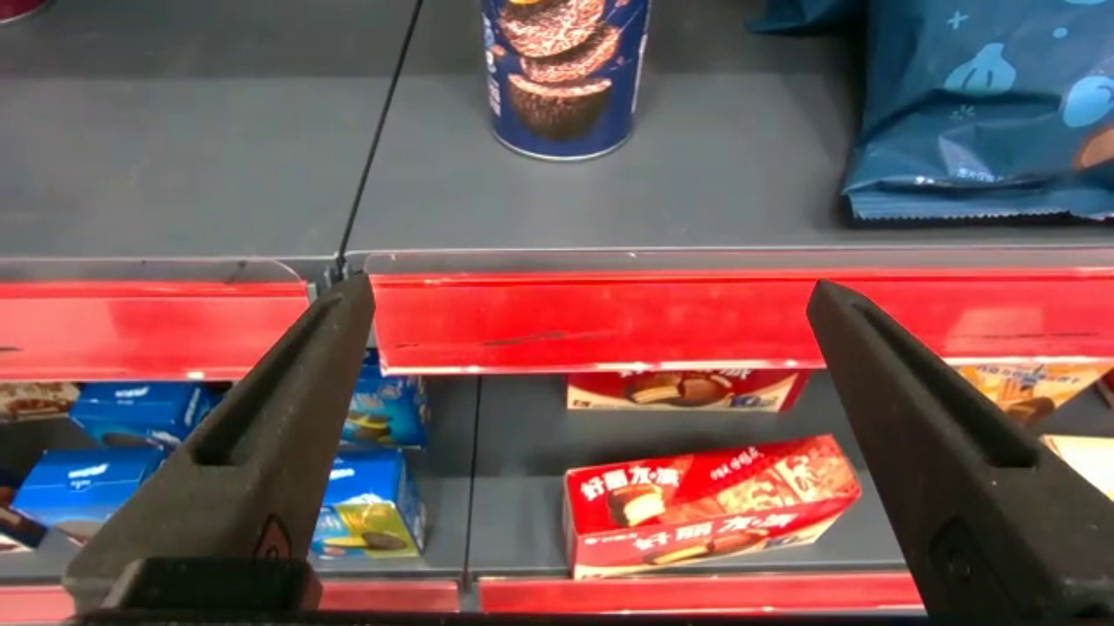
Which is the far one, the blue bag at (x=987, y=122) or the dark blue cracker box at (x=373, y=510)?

The dark blue cracker box is more distant.

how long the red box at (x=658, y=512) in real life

It's about 24.4 centimetres long.

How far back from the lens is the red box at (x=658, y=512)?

Its depth is about 46.5 centimetres.

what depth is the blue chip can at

It's about 21.0 centimetres away.

